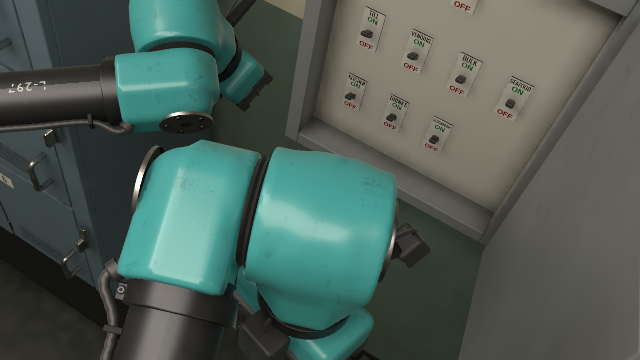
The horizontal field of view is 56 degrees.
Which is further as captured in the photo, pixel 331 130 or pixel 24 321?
pixel 24 321

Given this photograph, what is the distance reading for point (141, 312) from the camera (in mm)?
320

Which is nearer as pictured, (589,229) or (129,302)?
(129,302)

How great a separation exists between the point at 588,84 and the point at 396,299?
3.159ft

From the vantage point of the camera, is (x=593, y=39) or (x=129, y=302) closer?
(x=129, y=302)

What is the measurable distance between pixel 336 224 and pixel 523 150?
815mm

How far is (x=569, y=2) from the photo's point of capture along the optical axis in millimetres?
850

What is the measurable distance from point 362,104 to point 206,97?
0.654 metres

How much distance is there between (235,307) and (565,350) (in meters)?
0.378

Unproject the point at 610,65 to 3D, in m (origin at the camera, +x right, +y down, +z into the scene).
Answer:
(0.381, -0.150, 0.793)

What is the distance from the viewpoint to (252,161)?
34.3 cm

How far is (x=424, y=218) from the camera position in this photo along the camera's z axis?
139.6cm

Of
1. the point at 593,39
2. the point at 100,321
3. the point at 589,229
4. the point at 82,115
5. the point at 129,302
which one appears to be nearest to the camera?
the point at 129,302

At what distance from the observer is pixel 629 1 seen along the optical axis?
2.462 ft

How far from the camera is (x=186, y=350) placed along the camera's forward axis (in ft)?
1.034

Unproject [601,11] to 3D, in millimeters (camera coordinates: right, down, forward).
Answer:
(389, -233, 835)

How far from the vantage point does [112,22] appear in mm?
1031

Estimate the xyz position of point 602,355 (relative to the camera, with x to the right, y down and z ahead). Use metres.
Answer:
(0.232, 0.144, 0.496)

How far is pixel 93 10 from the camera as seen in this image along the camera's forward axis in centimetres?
97.5

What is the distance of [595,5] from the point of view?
0.834 m

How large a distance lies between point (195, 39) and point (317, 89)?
663mm

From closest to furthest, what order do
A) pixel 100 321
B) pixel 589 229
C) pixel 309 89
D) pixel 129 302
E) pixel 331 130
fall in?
1. pixel 129 302
2. pixel 589 229
3. pixel 309 89
4. pixel 331 130
5. pixel 100 321

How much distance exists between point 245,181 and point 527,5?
0.699 meters
